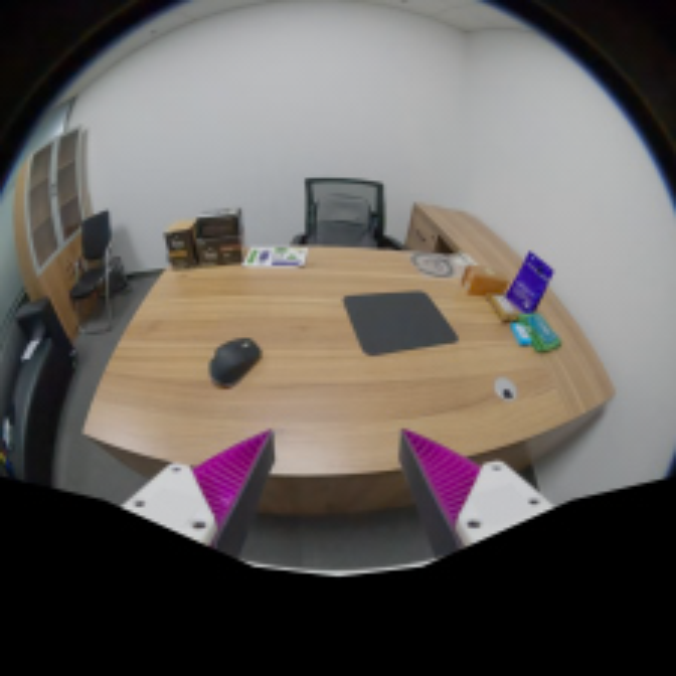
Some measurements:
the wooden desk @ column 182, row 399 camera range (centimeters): 43.0
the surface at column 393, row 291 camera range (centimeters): 73.6
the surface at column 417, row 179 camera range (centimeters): 166.6
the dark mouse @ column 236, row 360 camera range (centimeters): 46.9
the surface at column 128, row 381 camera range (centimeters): 43.1
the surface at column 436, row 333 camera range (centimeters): 62.2
